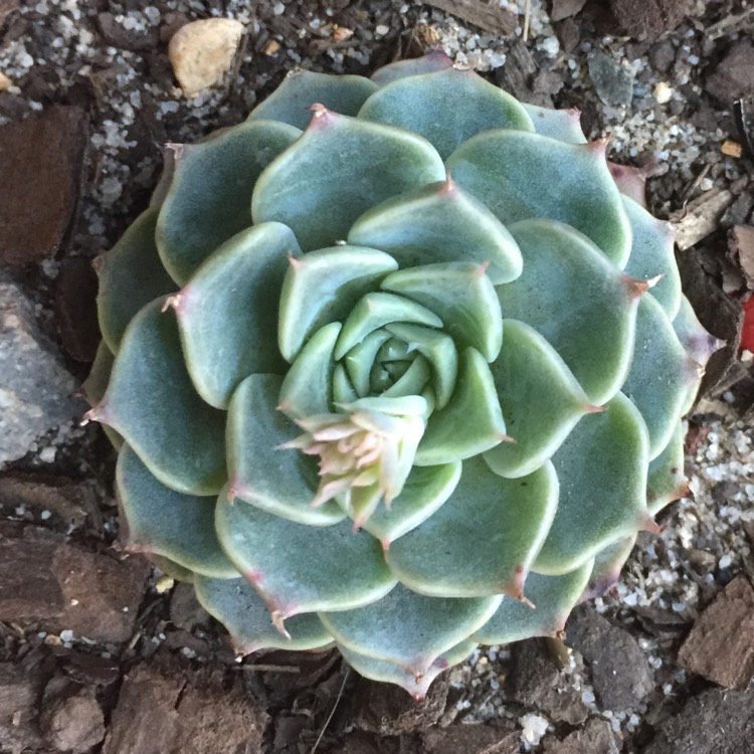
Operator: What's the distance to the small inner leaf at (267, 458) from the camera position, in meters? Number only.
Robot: 0.185
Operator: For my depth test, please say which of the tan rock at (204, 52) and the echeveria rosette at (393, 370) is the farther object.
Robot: tan rock
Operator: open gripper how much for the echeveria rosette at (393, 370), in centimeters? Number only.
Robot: 9.1
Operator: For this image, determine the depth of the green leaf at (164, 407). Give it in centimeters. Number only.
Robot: 19.3
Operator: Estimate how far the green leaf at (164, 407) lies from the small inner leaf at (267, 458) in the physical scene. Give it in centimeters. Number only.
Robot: 2.0
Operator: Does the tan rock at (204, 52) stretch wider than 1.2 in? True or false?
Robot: false
